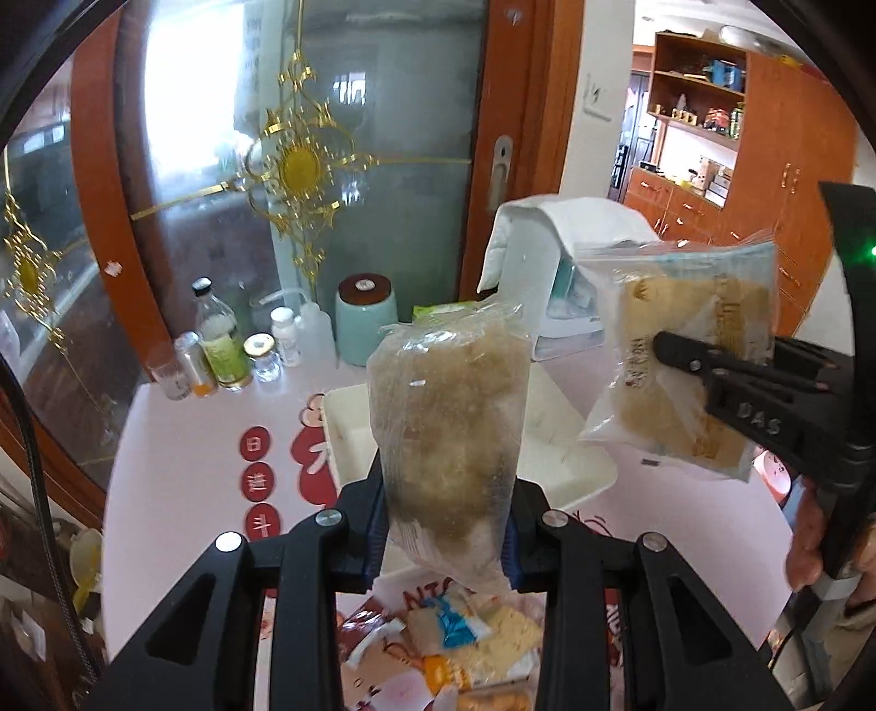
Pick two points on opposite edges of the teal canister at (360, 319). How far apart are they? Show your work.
Actual size ≈ 10.1 cm
Edge pixels: (335, 321), (397, 317)
Size in pixels = √((397 - 335)² + (321 - 317)²) = 62 px
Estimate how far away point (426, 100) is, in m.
0.41
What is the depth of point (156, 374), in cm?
43.0
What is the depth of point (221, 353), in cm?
45.1
